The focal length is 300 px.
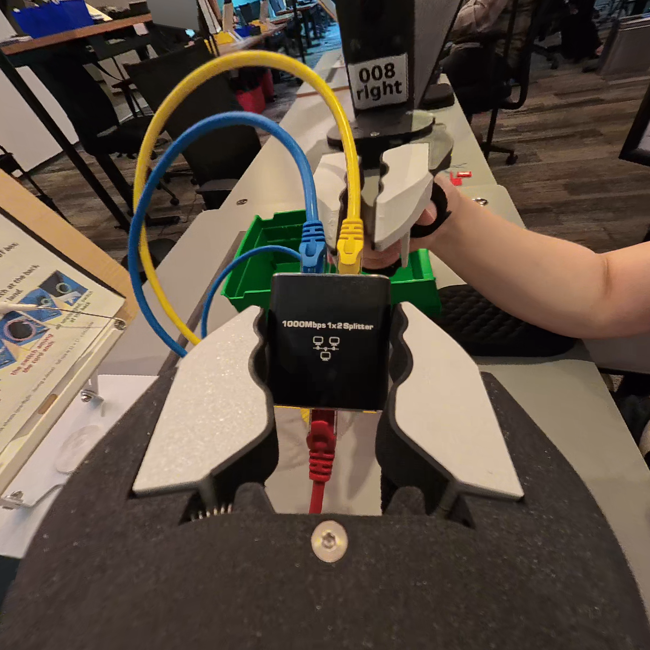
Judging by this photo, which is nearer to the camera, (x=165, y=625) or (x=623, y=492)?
(x=165, y=625)

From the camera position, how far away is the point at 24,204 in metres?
0.317

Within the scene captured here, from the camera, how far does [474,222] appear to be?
0.291m

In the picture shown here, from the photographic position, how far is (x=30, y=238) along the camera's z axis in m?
0.312

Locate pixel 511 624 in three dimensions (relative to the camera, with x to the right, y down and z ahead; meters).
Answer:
(0.025, 0.041, 0.040)

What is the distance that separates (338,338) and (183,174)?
136.13 inches

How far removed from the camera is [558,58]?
140.09 inches

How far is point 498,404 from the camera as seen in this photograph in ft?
0.257

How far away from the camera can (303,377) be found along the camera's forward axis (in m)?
0.126

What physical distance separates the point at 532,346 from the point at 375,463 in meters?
0.246

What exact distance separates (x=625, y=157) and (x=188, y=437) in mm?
975

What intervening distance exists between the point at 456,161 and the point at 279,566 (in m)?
1.026

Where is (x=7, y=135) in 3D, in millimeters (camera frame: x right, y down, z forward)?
(-3931, -2341, 3923)

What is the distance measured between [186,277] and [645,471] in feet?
2.412

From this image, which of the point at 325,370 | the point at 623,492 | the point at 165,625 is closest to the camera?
the point at 165,625

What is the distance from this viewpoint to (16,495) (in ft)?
1.166

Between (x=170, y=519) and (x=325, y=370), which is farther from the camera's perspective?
(x=325, y=370)

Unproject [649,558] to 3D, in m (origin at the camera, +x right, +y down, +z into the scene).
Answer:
(0.271, 0.195, 0.243)

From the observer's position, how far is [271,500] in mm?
327

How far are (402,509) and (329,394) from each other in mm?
70

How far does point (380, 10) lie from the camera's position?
177 mm

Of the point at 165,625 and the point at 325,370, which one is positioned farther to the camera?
the point at 325,370

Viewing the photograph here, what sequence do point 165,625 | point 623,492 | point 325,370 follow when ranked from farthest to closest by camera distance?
point 623,492 > point 325,370 > point 165,625
